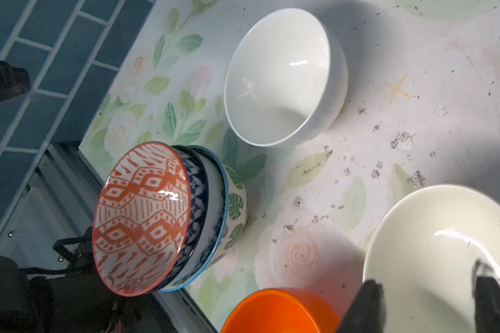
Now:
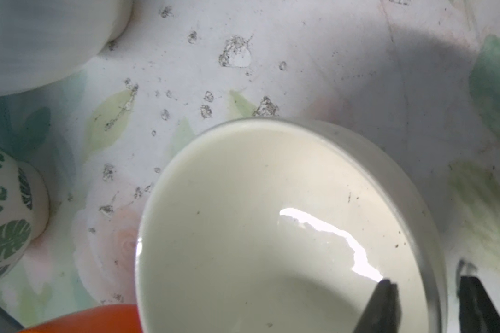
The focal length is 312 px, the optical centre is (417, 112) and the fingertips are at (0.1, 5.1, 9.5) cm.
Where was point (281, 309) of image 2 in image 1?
[418, 308]
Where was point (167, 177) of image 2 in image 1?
[397, 206]
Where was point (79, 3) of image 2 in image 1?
[334, 105]
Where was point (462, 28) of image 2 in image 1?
out of view
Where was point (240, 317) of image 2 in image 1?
[399, 305]
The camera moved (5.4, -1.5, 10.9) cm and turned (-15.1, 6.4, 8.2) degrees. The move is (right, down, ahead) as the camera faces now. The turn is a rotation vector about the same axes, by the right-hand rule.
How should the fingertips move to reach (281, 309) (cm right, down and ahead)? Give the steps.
Match in image 1: (418, 308)
Lens distortion: small
Corrected for the turn = (418, 308) rotated by (15.1, -6.4, -8.2) degrees = (404, 208)
Disparity in x = 404 - 281 = 123 px
Pixels from centre = 404 - 417 = -13 px
Depth = (focal length * move right - pixels from centre * move ahead) / disparity = (312 * 5.4 - (-13) * 10.9) / 123 = (1684.8 - (-141.7)) / 123 = 1826.5 / 123 = 14.8 cm
Right of the camera ≈ -6.5 cm
Down from the camera ≈ 8.7 cm
From the fingertips = (right, down, depth) - fingertips = (-6.5, 8.7, 14.8) - (0.1, 5.1, 9.5) = (-6.6, 3.6, 5.3) cm
If I closed now, would that point be between the fingertips? no
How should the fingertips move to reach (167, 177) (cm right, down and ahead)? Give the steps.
Match in image 1: (397, 206)
Lens distortion: small
Corrected for the turn = (397, 206) rotated by (15.1, -6.4, -8.2) degrees = (371, 126)
Disparity in x = 371 - 167 = 204 px
Pixels from centre = 371 - 417 = -46 px
Depth = (focal length * move right - pixels from centre * move ahead) / disparity = (312 * 5.4 - (-46) * 10.9) / 204 = (1684.8 - (-501.4)) / 204 = 2186.2 / 204 = 10.7 cm
Right of the camera = (x - centre x) * depth / focal length = (167 - 417) * 10.7 / 312 = -8.6 cm
Down from the camera = (y - centre y) * depth / focal length = (177 - 112) * 10.7 / 312 = 2.2 cm
From the fingertips = (right, down, depth) - fingertips = (-8.6, 2.2, 10.7) - (0.1, 5.1, 9.5) = (-8.7, -2.9, 1.2) cm
If I closed now, would that point be between the fingertips? no
